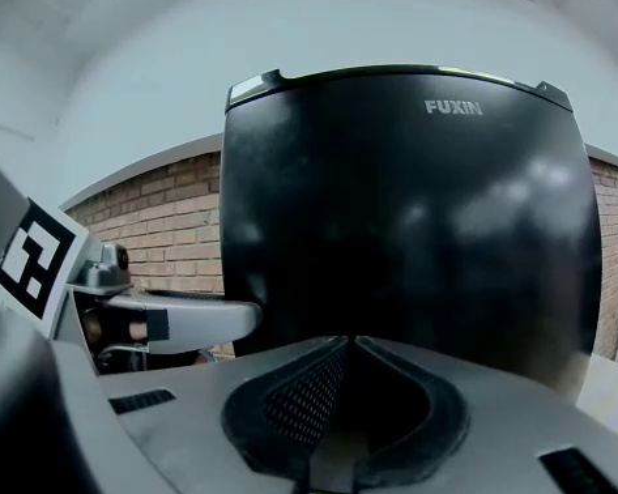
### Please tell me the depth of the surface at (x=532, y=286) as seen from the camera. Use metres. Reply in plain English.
The surface at (x=532, y=286) appears at a camera distance of 0.097m.

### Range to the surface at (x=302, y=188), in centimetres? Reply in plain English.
In this image, the depth of the surface at (x=302, y=188) is roughly 14.7cm.

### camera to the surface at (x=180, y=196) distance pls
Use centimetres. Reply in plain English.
From where the picture was taken, the surface at (x=180, y=196) is about 75.1cm away.

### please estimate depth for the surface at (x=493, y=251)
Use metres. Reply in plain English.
The surface at (x=493, y=251) sits 0.108m from the camera.

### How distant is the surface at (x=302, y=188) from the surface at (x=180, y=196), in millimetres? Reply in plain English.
Measured point to point, the surface at (x=180, y=196) and the surface at (x=302, y=188) are 810mm apart.

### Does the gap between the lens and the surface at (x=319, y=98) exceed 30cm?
nope

